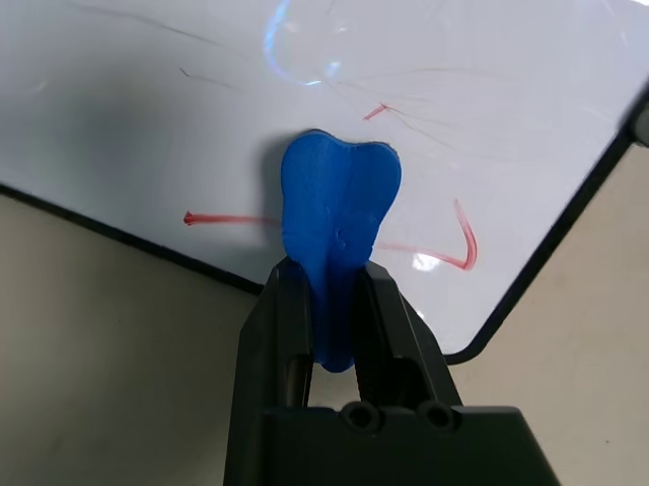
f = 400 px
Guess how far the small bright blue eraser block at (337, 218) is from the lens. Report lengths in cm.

That's 11.9cm.

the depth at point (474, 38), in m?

0.115m from the camera.

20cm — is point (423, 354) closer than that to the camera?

yep

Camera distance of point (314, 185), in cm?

Depth: 11.2cm.

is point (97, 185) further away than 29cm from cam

nope

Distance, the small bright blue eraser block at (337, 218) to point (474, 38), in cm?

Somewhere around 6.5cm.

